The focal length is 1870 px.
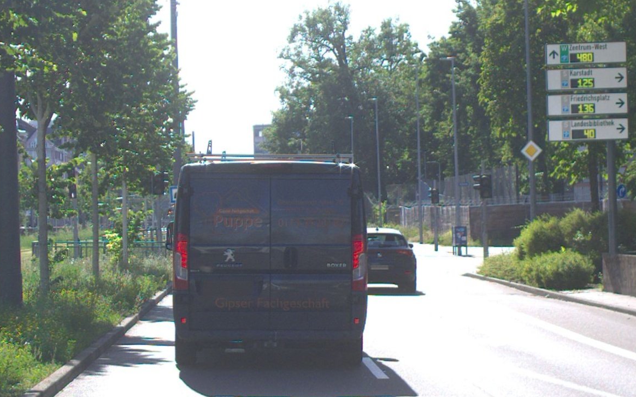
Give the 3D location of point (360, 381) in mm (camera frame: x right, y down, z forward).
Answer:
(414, 1761, 18068)

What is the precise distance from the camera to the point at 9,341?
18.3m

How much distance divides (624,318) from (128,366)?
11.8 meters

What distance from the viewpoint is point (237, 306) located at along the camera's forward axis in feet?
61.4

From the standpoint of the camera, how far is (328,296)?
61.6 feet

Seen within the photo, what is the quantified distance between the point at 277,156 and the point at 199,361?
7.40 feet

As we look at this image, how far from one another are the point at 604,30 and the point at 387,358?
2502 centimetres

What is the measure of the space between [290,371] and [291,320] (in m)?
0.66

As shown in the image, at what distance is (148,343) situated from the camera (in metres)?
23.6

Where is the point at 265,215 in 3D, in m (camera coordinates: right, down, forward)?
(-0.52, 0.17, 18.76)

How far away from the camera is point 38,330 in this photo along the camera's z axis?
1919cm

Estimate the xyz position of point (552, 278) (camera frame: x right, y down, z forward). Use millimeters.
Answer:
(5331, 1798, 42657)

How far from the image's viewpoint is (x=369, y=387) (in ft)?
57.1

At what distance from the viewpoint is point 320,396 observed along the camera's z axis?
54.1 ft

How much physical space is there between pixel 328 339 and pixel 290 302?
540 mm

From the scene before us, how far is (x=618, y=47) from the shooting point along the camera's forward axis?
41961 millimetres

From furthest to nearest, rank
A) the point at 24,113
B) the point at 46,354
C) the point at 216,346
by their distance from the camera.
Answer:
the point at 24,113, the point at 216,346, the point at 46,354

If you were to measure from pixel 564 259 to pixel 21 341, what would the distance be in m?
25.7

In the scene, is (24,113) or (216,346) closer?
(216,346)

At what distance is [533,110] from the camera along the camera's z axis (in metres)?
52.4

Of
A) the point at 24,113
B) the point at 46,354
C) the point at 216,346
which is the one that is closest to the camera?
the point at 46,354

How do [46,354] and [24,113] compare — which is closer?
[46,354]
